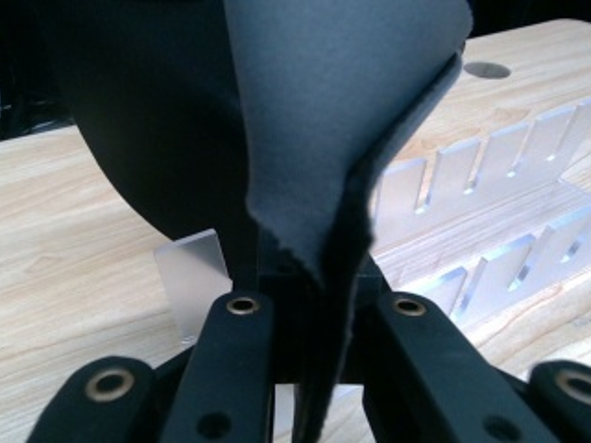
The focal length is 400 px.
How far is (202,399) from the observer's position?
52mm

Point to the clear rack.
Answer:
[499, 185]

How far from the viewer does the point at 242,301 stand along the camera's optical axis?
0.255 ft

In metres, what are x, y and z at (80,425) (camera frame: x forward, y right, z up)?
(0.048, -0.027, -0.026)

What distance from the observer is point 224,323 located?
7.0 cm

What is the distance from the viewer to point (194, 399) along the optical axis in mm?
52

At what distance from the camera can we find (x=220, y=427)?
50 mm

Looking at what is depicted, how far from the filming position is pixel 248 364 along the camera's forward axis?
0.060 metres

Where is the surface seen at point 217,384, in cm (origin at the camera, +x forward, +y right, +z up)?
(5.5, -1.1, -2.3)

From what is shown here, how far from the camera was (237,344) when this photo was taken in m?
0.064

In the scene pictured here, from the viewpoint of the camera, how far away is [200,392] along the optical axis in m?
0.054
